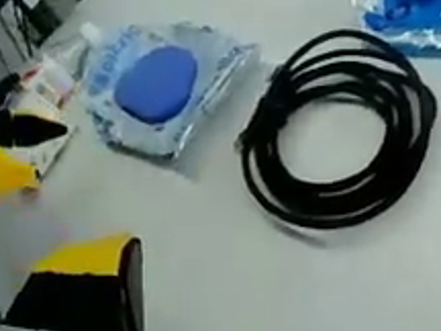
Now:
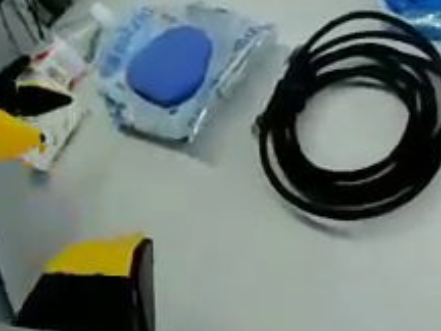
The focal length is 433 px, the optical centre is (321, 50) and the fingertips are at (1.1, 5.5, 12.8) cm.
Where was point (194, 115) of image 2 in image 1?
[180, 131]
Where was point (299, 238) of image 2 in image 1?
[279, 249]
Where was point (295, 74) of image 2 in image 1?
[276, 92]
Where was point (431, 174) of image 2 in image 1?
[406, 185]
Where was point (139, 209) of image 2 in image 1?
[127, 219]
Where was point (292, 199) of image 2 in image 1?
[274, 210]
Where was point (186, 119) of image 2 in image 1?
[172, 135]
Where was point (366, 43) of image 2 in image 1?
[346, 61]
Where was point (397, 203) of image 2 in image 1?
[374, 212]
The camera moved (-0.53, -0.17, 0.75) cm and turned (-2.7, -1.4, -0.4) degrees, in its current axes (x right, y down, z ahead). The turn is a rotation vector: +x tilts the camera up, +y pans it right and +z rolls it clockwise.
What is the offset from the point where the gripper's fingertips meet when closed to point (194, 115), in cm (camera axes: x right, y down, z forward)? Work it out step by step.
Same point in image 1: (180, 131)
Lens distortion: small
Without the rotation = (180, 131) rotated by (2.7, 1.4, 0.4) degrees = (192, 109)
Shift in y = 109 - 115 = -6 px, too small to triangulate
Depth by eye ≈ 28.4 cm
Right of the camera ≈ -8.7 cm
Down from the camera ≈ 4.5 cm
Offset = (right, down, depth) - fingertips = (-8.7, 4.5, 28.4) - (1.1, 5.5, 12.8) = (-9.8, -1.0, 15.6) cm
Would the fingertips close on that exact spot? no
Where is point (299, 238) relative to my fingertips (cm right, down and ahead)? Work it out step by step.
Same point in image 1: (279, 249)
Lens distortion: too large to triangulate
Depth by eye ≈ 20.0 cm
Right of the camera ≈ -1.1 cm
Down from the camera ≈ 9.3 cm
Offset = (right, down, depth) - fingertips = (-1.1, 9.3, 20.0) - (1.1, 5.5, 12.8) = (-2.2, 3.8, 7.2) cm
Would the fingertips close on that exact spot? no
